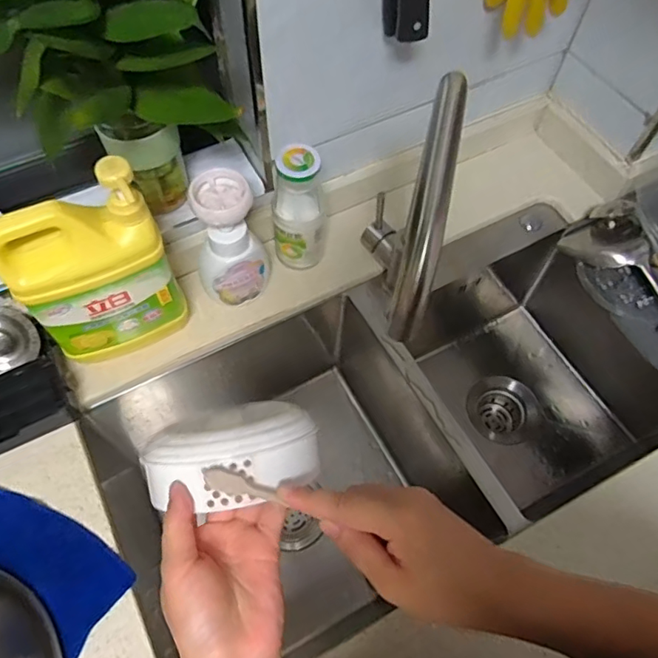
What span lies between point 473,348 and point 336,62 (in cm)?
58.6

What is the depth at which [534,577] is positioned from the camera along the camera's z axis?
0.324 m

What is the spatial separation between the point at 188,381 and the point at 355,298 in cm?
28.3

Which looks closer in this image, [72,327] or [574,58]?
[72,327]

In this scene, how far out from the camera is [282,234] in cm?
65.7

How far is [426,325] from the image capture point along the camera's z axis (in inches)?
42.47

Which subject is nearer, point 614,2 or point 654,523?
point 654,523

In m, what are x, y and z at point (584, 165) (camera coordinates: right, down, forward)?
(0.369, -0.236, 0.800)

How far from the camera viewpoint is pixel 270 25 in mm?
615

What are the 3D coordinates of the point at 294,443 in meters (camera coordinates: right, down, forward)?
(-0.023, 0.077, 0.358)

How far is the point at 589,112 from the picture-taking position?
0.769 meters

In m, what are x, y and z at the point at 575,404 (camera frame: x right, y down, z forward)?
(0.403, 0.125, 0.891)

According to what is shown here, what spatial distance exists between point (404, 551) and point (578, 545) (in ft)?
1.173

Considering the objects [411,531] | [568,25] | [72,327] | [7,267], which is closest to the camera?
[411,531]

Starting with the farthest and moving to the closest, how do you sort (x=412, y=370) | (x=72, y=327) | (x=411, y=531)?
(x=412, y=370) → (x=72, y=327) → (x=411, y=531)

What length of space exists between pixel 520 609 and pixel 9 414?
1.771 ft

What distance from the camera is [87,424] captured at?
0.647 m

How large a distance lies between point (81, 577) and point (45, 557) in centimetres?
4.3

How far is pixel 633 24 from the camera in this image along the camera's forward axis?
2.190ft

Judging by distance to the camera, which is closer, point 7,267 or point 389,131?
point 7,267

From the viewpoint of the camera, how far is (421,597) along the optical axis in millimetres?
301

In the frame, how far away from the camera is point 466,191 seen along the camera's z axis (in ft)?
3.171

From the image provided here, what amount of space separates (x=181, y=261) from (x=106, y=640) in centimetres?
42.4
